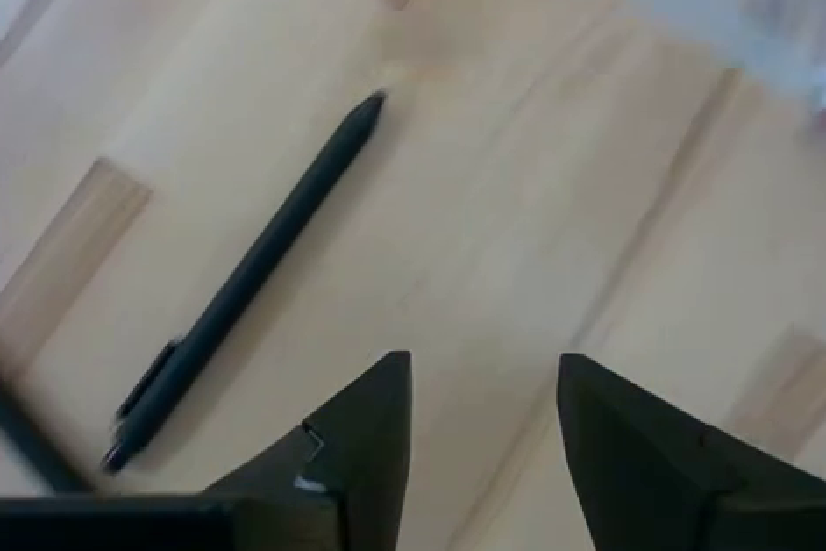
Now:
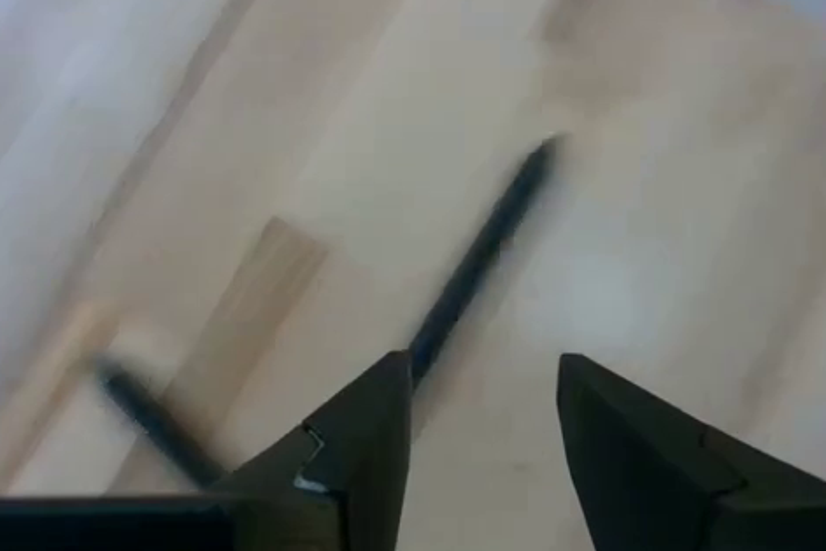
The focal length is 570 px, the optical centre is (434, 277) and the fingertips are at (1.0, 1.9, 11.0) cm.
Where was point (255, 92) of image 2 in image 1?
[92, 29]
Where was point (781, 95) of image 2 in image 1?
[608, 68]
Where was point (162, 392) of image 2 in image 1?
out of view
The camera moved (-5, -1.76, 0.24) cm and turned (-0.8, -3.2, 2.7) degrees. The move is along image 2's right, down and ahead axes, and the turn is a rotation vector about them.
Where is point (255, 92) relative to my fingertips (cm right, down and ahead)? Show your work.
Match in image 1: (92, 29)
Lens distortion: small
Without the rotation = (92, 29) rotated by (0.8, 3.2, -2.7) degrees = (121, 43)
Shift in x = 121 - 255 = -134 px
Pixels from centre = 121 - 434 = -313 px
Depth = (focal length · move right - pixels from centre · move ahead) / shift = (570 · (-5) - (-313) · 0.24) / (-134) = (-2850 - (-75.12)) / (-134) = -2774.88 / (-134) = 20.7 cm
Right of the camera = (x - centre x) · depth / focal length = (255 - 434) · 20.7 / 570 = -6.5 cm
Down from the camera = (y - centre y) · depth / focal length = (92 - 277) · 20.7 / 570 = -6.7 cm
Offset = (right, down, depth) - fingertips = (-6.5, -6.7, 20.7) - (1.0, 1.9, 11.0) = (-7.5, -8.6, 9.7) cm
Between the fingers? no
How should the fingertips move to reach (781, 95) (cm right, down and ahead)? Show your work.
Match in image 1: (608, 68)
Lens distortion: small
Without the rotation = (608, 68) rotated by (0.8, 3.2, -2.7) degrees = (634, 46)
Shift in x = 634 - 781 = -147 px
Pixels from centre = 634 - 434 = 200 px
Depth = (focal length · move right - pixels from centre · move ahead) / shift = (570 · (-5) - 200 · 0.24) / (-147) = (-2850 - 48) / (-147) = -2898 / (-147) = 19.7 cm
Right of the camera ≈ 12.1 cm
Down from the camera ≈ -6.4 cm
Offset = (right, down, depth) - fingertips = (12.1, -6.4, 19.7) - (1.0, 1.9, 11.0) = (11.1, -8.3, 8.7) cm
Between the fingers? no
